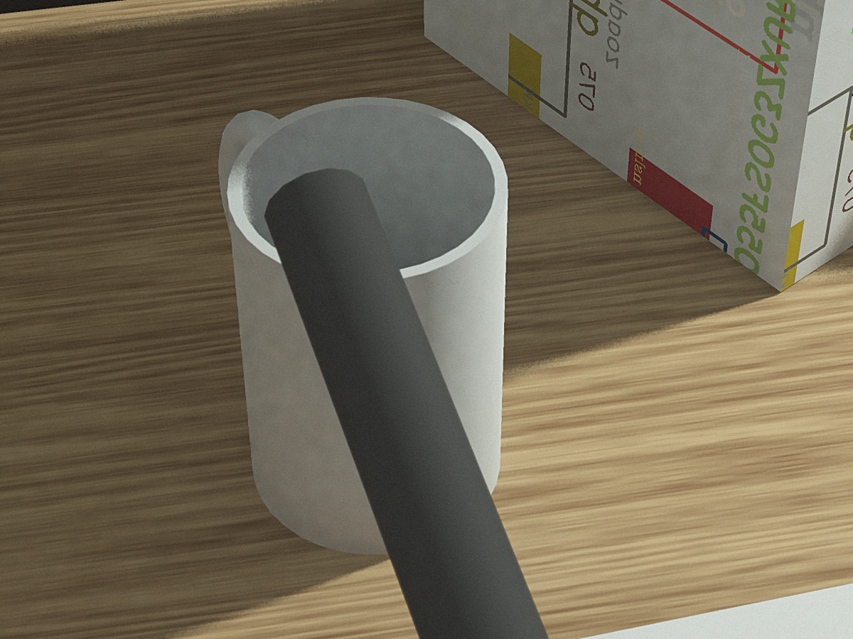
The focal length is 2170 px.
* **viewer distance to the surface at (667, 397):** 59.2 cm
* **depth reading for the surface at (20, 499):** 56.7 cm
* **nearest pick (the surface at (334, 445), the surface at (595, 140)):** The surface at (334, 445)
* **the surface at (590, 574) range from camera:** 54.8 cm
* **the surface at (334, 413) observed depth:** 51.7 cm
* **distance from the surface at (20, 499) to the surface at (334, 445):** 9.5 cm
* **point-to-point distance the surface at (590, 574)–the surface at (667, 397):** 6.6 cm
